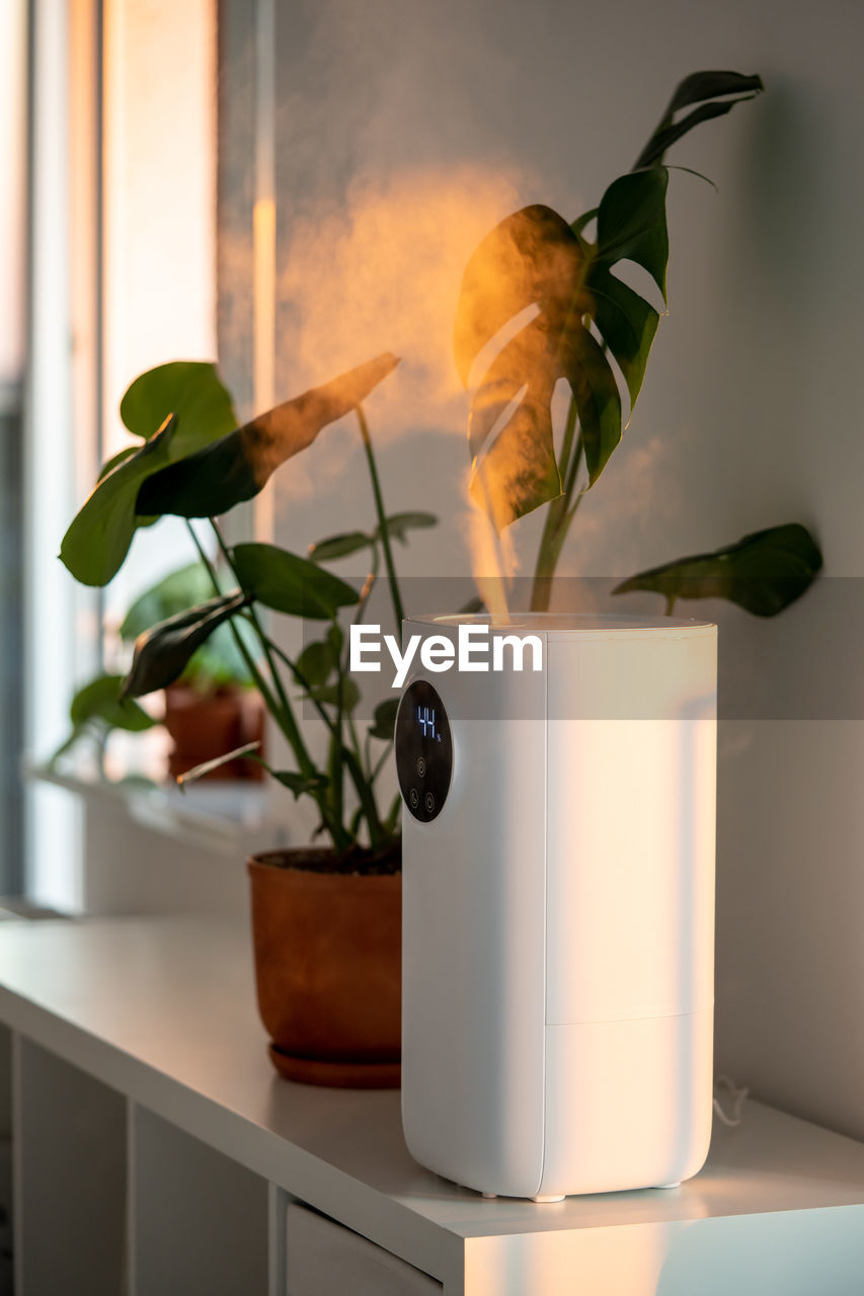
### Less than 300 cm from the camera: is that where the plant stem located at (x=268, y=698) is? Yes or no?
Yes.

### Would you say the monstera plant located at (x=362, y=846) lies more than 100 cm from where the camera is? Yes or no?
Yes.

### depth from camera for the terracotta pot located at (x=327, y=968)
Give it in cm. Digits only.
144

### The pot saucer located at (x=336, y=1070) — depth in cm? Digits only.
144

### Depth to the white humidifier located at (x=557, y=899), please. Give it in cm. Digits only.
122

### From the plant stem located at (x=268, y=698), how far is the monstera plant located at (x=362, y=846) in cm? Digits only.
11

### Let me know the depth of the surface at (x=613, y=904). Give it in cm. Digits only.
123

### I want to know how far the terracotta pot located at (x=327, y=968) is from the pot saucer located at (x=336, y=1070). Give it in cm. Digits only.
6

